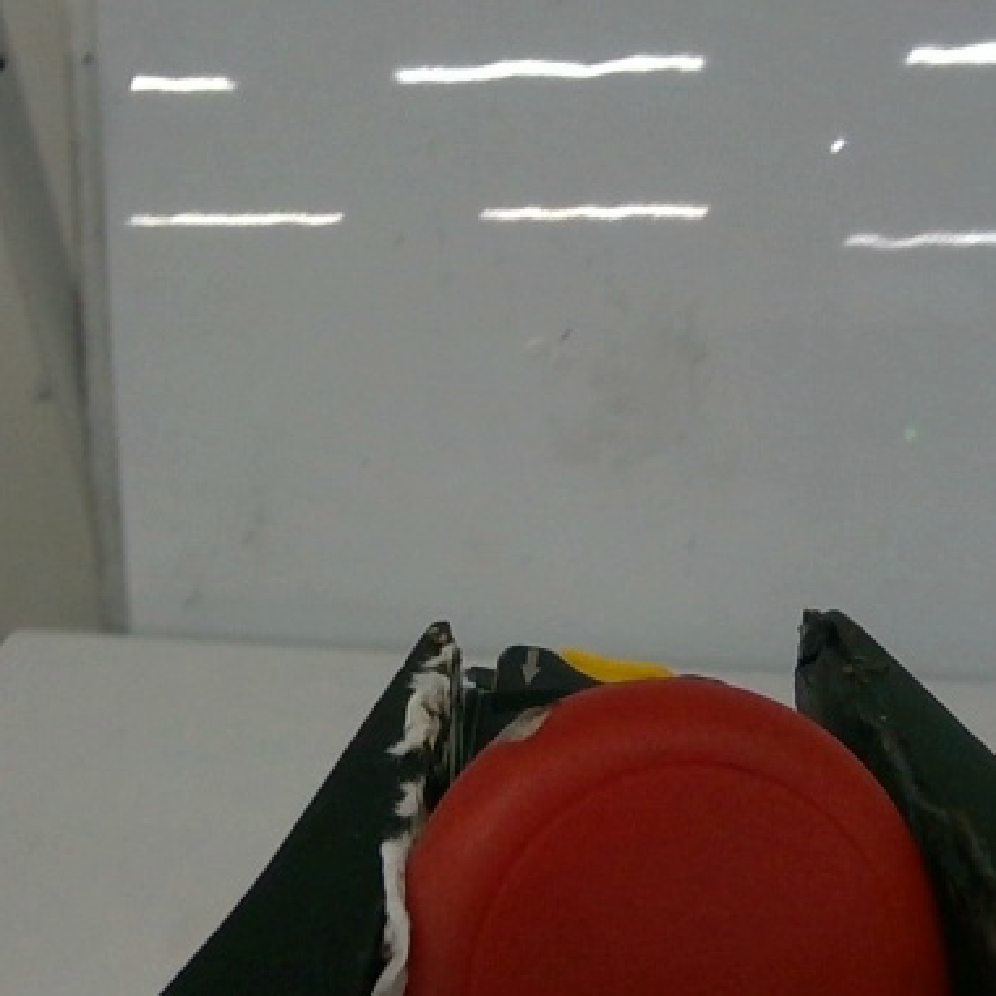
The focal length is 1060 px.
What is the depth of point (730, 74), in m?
0.555
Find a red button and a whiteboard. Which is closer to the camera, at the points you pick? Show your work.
Red button: at (680, 853), depth: about 6.6 cm
Whiteboard: at (686, 205), depth: about 56.7 cm
Depths: 6.6 < 56.7
Closer: red button
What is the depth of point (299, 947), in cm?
6.1
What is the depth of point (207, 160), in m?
0.610
